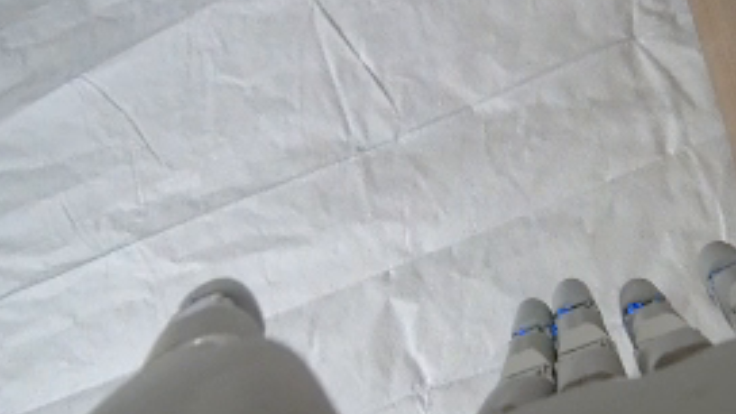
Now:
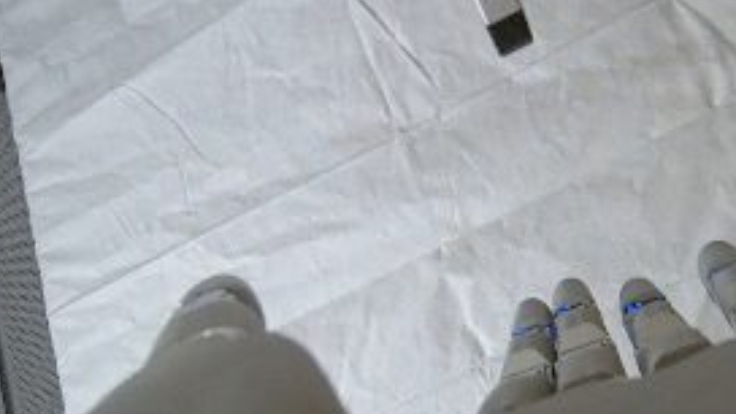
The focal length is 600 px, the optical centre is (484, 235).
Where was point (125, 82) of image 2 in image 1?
[84, 74]
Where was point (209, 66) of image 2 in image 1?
[171, 66]
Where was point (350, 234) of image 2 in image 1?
[300, 248]
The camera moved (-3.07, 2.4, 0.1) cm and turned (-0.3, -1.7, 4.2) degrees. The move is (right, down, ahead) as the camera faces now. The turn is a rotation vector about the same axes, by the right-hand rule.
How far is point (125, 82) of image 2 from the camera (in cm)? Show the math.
Same point in image 1: (84, 74)
Lens distortion: small, but non-square pixels can throw off triangulation
Depth: about 71.0 cm
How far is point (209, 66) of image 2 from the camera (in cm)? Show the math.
Same point in image 1: (171, 66)
Lens distortion: small, but non-square pixels can throw off triangulation
Depth: about 67.9 cm
